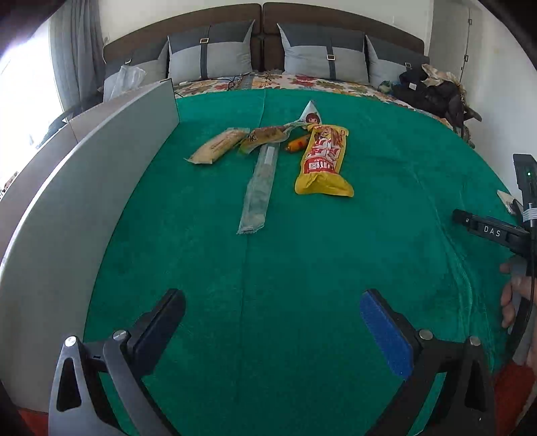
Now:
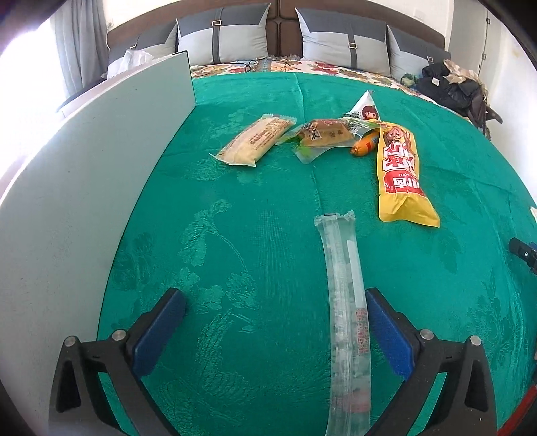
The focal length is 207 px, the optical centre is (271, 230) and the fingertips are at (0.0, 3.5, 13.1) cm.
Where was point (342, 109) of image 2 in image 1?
[294, 118]
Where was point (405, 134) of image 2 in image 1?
[336, 132]
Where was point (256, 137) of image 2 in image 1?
[215, 144]
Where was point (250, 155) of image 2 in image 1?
[209, 156]
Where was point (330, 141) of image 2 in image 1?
[265, 142]
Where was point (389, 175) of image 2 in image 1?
[307, 162]
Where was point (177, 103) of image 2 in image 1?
[163, 121]
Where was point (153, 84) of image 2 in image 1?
[144, 109]
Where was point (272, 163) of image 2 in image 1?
[226, 161]
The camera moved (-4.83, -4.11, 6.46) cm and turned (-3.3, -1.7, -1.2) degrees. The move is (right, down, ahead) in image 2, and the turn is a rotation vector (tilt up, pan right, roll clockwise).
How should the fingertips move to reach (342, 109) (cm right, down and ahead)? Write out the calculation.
In image 1: (294, 118)
Lens distortion: too large to triangulate
Depth by eye ≈ 25.4 cm
Right of the camera ≈ 10.6 cm
Down from the camera ≈ -17.7 cm
From the fingertips = (right, down, depth) − fingertips = (10.6, -17.7, 25.4) − (0.0, 3.5, 13.1) = (10.6, -21.2, 12.3) cm
Between the fingers? no
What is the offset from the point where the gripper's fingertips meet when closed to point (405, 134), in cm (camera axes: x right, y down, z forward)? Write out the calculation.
In image 1: (336, 132)
Lens distortion: too large to triangulate
Depth by eye ≈ 17.1 cm
Right of the camera ≈ 14.5 cm
Down from the camera ≈ -10.3 cm
From the fingertips = (right, down, depth) − fingertips = (14.5, -10.3, 17.1) − (0.0, 3.5, 13.1) = (14.5, -13.8, 4.0) cm
Between the fingers? no
